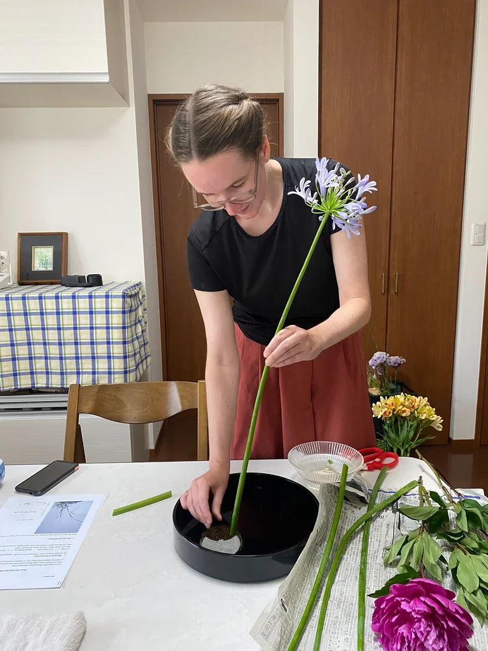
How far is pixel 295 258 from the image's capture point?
1.12 meters

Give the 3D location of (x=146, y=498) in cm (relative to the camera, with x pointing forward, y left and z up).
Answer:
(98, 19, -35)

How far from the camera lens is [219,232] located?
113cm

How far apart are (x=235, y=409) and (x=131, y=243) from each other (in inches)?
73.7

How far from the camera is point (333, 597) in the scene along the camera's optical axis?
0.69 metres

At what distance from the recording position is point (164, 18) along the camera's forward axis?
2.89m

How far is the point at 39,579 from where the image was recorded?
2.49ft

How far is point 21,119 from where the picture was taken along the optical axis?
8.68 feet

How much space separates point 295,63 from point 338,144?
1.51ft

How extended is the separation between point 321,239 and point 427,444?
224cm

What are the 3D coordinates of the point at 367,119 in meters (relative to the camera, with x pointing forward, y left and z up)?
(2.63, -0.66, 1.10)

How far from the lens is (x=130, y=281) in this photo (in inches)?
108

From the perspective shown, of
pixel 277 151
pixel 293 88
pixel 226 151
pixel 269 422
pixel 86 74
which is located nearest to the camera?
pixel 226 151

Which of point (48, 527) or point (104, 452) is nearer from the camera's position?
point (48, 527)

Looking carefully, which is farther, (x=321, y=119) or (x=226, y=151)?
(x=321, y=119)

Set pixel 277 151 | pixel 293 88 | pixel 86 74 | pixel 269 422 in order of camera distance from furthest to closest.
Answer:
pixel 277 151, pixel 293 88, pixel 86 74, pixel 269 422

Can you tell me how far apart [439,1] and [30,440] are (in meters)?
3.03

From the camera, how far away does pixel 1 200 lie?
2727 millimetres

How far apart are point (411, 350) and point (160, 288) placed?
1.63 metres

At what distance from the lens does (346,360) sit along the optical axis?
4.22 ft

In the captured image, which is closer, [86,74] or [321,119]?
[86,74]

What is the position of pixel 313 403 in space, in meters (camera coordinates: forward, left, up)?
(1.27, -0.18, -0.20)

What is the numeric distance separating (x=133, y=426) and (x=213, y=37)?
7.63 feet
